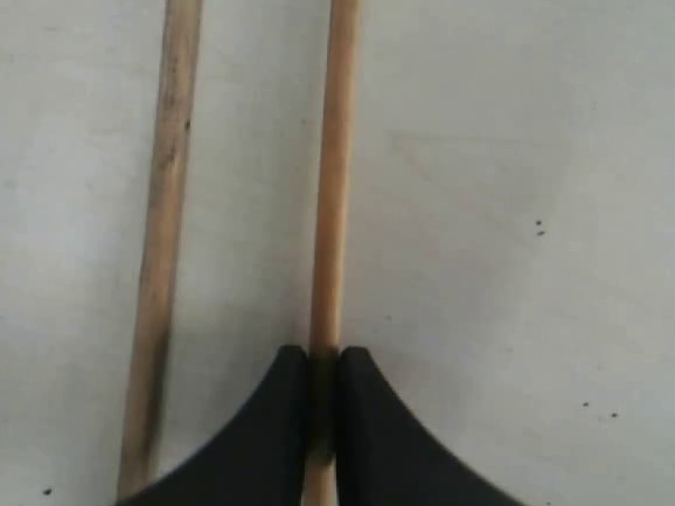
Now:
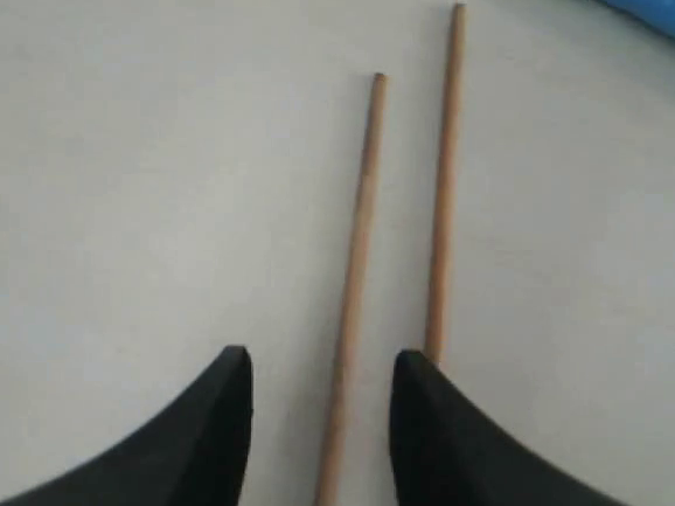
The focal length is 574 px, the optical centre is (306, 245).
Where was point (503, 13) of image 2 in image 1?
out of view
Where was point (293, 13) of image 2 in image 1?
out of view
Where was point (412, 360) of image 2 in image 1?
on the gripper
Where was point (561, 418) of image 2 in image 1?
[560, 138]
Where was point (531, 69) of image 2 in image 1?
out of view
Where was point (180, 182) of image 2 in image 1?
out of view
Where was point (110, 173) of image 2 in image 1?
out of view
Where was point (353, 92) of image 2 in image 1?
out of view
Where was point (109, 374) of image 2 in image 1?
out of view
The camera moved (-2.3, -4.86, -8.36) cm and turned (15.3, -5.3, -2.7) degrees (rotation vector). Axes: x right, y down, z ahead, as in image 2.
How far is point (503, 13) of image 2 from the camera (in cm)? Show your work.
In image 1: out of view, so can't triangulate
Depth by eye ~ 23.1 cm
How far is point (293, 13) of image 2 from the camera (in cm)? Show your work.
In image 1: out of view, so can't triangulate
Depth by eye ~ 22.8 cm
